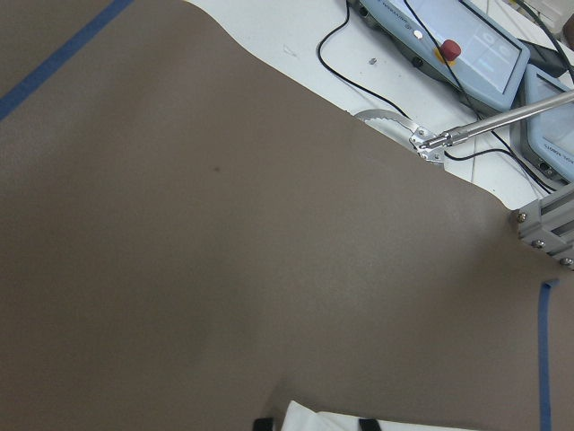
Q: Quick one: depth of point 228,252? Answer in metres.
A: 0.250 metres.
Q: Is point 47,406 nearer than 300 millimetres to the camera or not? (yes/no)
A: Yes.
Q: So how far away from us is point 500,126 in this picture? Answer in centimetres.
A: 56.3 centimetres.
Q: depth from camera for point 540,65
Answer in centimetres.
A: 74.2 centimetres.
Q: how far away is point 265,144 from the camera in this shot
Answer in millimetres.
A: 300 millimetres.
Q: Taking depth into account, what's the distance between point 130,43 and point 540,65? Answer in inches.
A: 29.0 inches.
